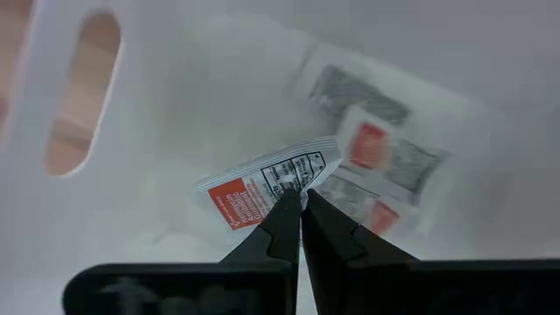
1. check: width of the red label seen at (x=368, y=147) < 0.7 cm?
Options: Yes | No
No
